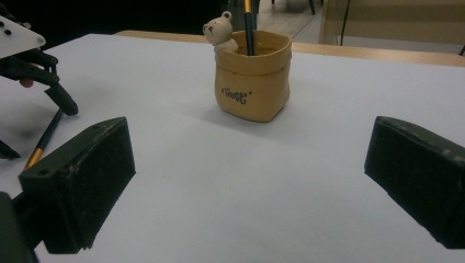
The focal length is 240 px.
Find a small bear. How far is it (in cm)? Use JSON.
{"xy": [219, 30], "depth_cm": 22.1}
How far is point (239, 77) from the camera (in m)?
0.231
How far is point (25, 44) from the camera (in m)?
0.245
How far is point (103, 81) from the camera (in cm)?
38.6
